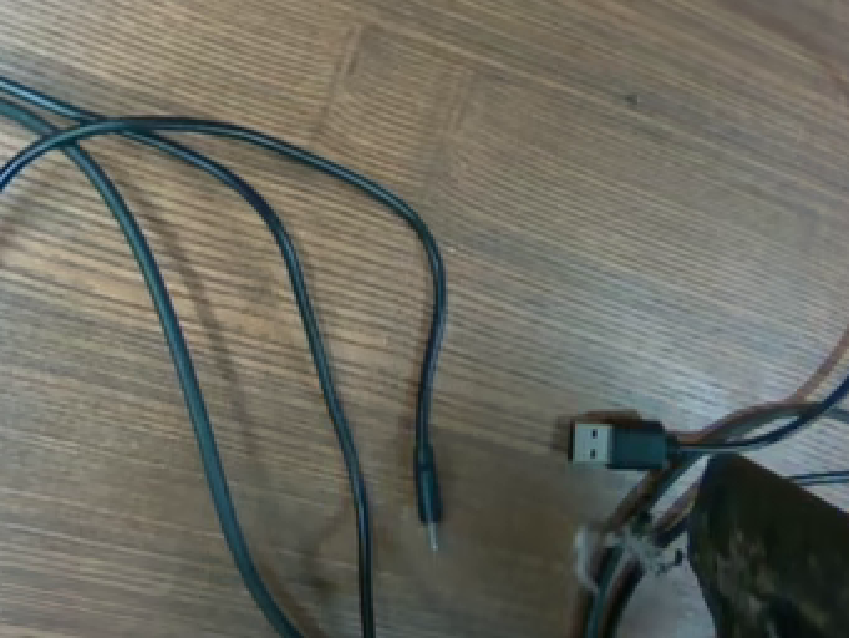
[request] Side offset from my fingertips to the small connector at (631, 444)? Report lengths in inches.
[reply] right 3.8 inches
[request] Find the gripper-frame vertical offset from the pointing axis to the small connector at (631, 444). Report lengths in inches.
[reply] down 4.0 inches
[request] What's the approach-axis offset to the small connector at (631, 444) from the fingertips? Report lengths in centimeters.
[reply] approx. 11.8 centimeters
